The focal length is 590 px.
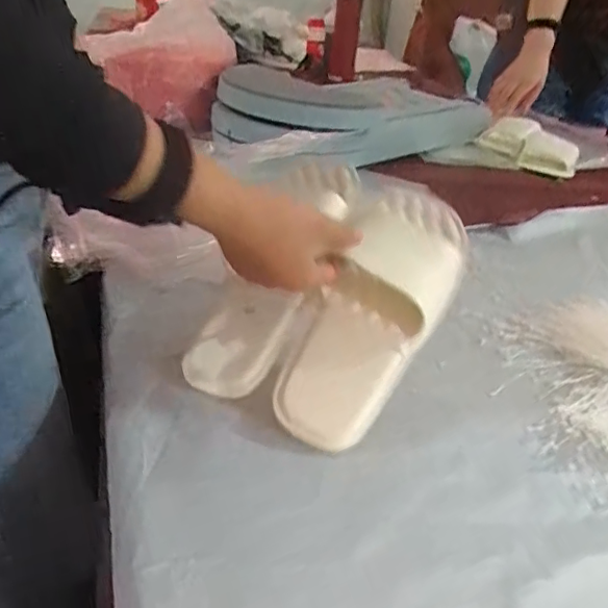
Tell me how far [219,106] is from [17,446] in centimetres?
69.1

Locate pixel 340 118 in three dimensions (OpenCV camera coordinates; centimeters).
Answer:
(5.6, -28.1, 89.4)

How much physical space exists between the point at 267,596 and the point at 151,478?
0.119 meters

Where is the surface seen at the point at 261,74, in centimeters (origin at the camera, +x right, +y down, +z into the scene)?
(-7.5, -40.8, 105.2)

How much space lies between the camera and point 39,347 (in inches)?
19.80

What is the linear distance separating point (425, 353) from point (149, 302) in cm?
28.1

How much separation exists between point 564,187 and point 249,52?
3.326 ft

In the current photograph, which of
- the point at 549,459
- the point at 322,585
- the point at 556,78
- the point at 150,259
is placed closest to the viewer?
the point at 322,585

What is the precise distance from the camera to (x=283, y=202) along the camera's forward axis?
1.202 ft

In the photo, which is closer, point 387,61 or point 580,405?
point 580,405

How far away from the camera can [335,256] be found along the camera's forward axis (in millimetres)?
454

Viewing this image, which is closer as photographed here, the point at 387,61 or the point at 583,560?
the point at 583,560

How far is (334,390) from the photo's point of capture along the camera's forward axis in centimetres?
45.1

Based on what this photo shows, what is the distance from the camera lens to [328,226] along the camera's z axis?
1.329ft

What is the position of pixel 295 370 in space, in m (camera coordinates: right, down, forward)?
(-0.007, 0.051, 0.461)

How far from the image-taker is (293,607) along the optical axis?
336 millimetres

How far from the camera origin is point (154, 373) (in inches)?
20.02

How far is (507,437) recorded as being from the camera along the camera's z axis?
472 millimetres

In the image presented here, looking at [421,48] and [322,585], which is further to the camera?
[421,48]

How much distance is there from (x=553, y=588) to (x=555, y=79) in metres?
1.311

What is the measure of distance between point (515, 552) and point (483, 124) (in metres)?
0.960

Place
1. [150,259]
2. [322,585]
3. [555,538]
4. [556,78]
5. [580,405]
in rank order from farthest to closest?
[556,78] > [150,259] > [580,405] > [555,538] > [322,585]

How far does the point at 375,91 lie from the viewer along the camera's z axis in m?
1.202
